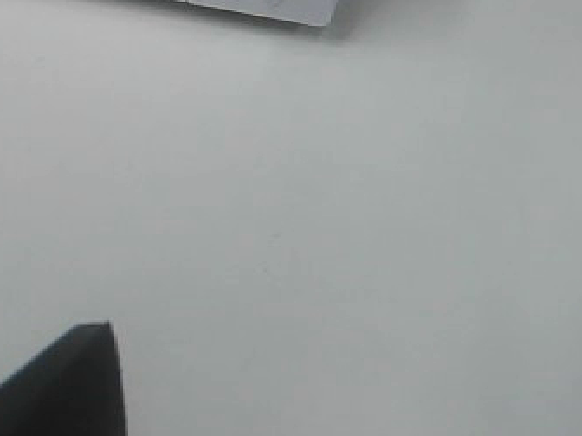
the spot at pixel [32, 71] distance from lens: 20.5 inches.
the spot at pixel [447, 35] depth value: 21.5 inches.
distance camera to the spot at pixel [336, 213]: 17.9 inches.
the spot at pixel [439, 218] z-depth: 17.8 inches.
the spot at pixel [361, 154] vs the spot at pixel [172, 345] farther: The spot at pixel [361, 154].
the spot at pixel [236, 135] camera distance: 19.3 inches.
